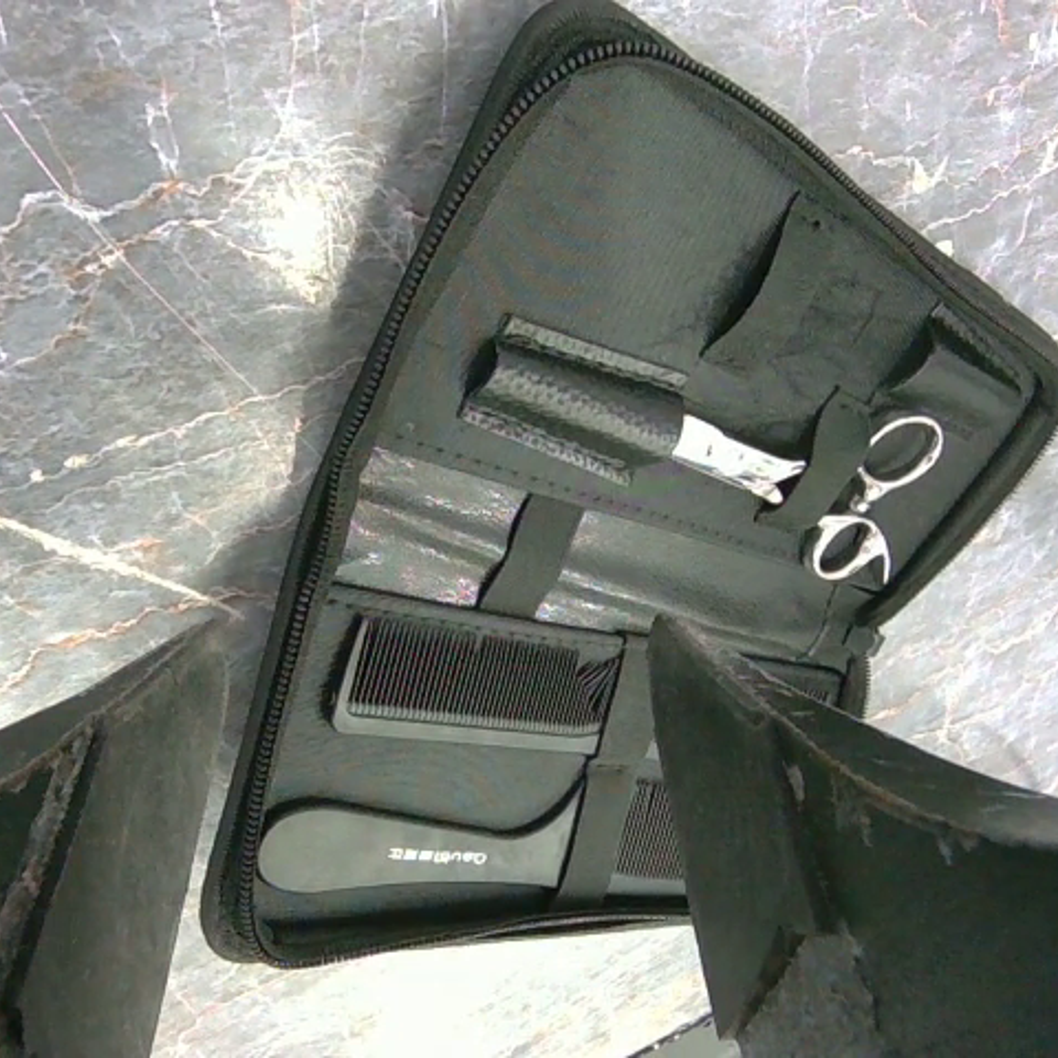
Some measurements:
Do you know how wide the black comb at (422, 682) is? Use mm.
~28 mm
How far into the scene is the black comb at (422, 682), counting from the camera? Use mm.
~203 mm
